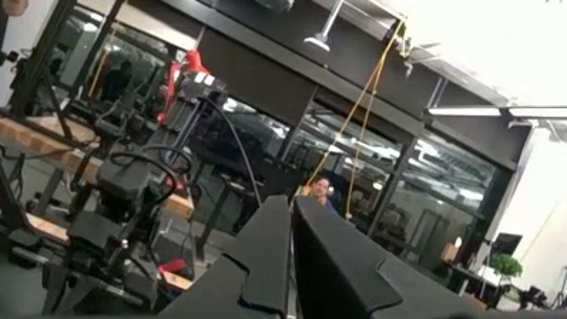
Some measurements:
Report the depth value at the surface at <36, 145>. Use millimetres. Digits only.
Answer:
1568
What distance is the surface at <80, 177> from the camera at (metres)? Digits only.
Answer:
1.590
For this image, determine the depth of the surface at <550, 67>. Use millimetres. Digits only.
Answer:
3864
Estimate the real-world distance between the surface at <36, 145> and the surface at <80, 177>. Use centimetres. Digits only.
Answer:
18.6
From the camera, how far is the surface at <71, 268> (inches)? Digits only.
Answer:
21.4
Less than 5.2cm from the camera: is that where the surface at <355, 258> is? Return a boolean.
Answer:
False
